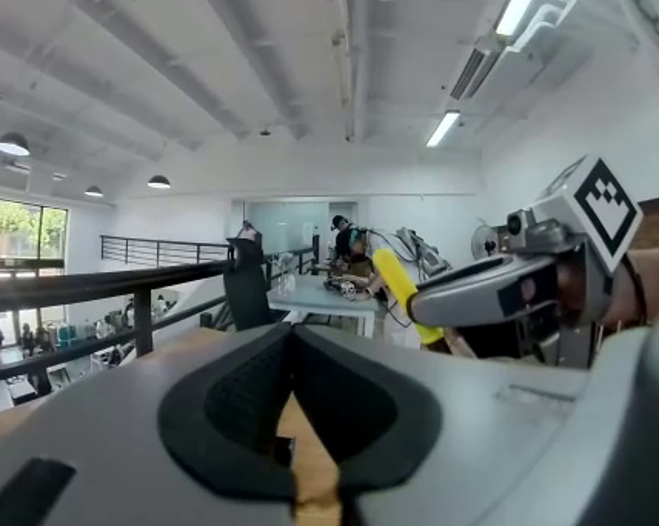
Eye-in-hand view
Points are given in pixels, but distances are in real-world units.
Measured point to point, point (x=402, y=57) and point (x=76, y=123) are 6.16 m apart.
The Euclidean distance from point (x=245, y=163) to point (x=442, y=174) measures 4.54 m.
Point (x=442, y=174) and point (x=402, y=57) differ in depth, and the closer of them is point (x=402, y=57).
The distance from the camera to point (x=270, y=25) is 1.77 m.
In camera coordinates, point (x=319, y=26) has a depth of 1.85 m.
